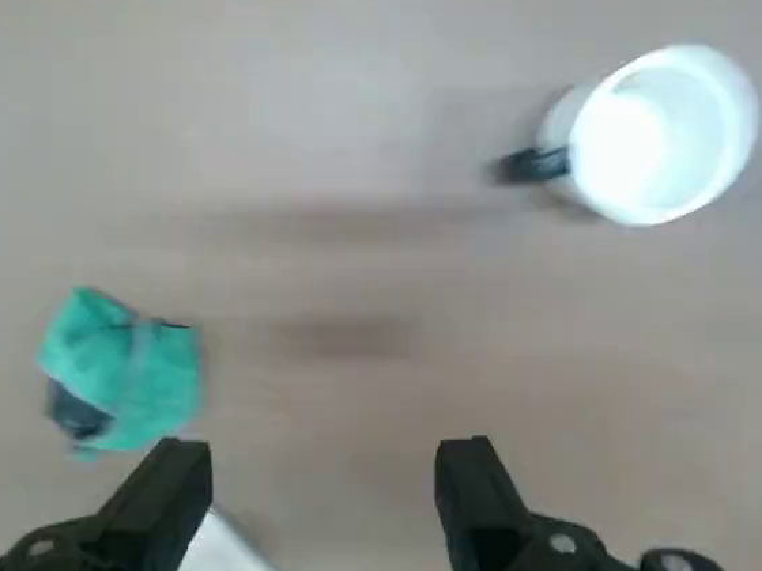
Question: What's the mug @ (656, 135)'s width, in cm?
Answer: I'd estimate 9.3 cm.

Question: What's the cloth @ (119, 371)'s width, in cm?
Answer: I'd estimate 13.0 cm.

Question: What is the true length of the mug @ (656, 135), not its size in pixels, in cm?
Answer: Roughly 15.7 cm at its longest.

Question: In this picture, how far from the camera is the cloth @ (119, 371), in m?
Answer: The depth is 0.406 m.

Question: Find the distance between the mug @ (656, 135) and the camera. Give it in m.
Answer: 0.355 m or so.

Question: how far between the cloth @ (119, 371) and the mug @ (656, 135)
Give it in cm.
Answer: Roughly 42.7 cm.

